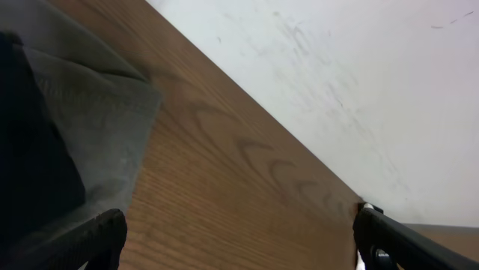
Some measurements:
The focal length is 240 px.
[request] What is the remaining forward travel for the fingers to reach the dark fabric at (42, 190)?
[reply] 6.9 centimeters.
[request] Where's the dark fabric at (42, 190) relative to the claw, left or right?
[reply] Left.
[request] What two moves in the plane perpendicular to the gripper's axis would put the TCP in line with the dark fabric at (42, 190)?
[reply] 14.4 centimeters left and 4.1 centimeters down.
